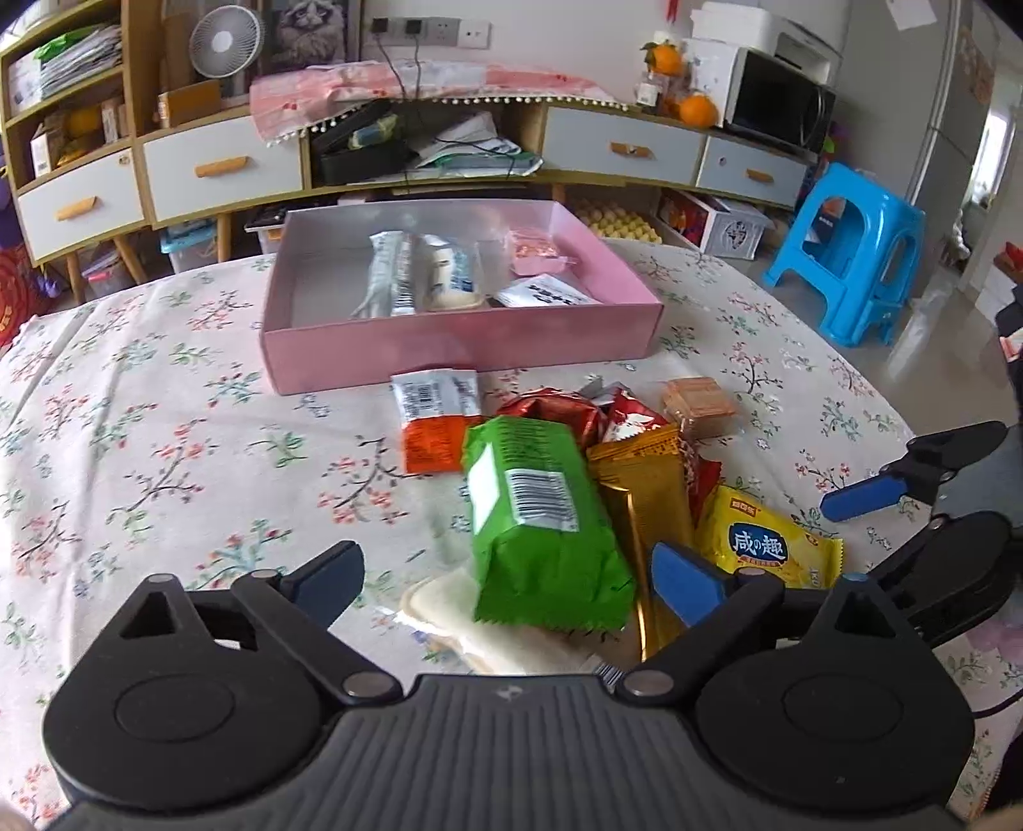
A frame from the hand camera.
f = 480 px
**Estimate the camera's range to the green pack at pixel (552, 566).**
approx. 15.2 centimeters

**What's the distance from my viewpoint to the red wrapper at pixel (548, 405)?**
approx. 23.3 centimeters

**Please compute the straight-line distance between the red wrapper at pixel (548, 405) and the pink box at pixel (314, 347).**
approx. 13.0 centimeters

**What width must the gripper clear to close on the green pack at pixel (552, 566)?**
approx. 4.9 centimeters

